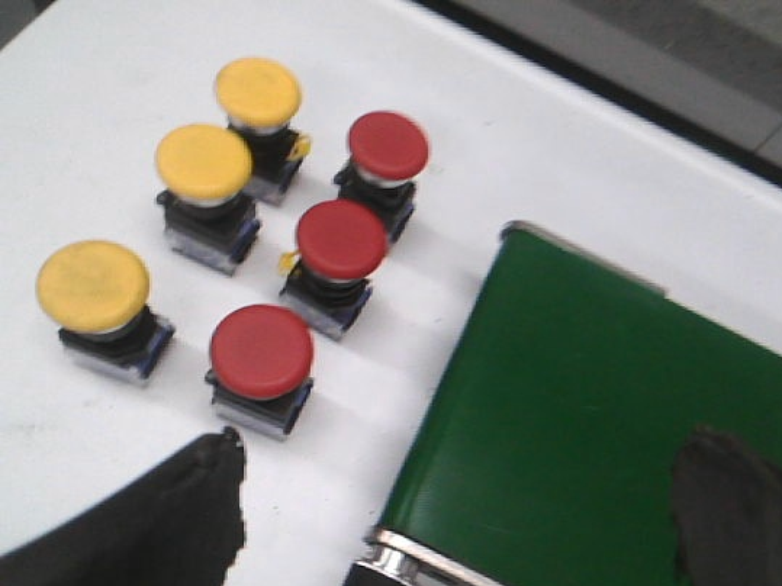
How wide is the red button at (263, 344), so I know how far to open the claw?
About 36mm, judging by the image.
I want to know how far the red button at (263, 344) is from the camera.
Somewhere near 269mm.
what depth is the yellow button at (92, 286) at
Roughly 262mm.
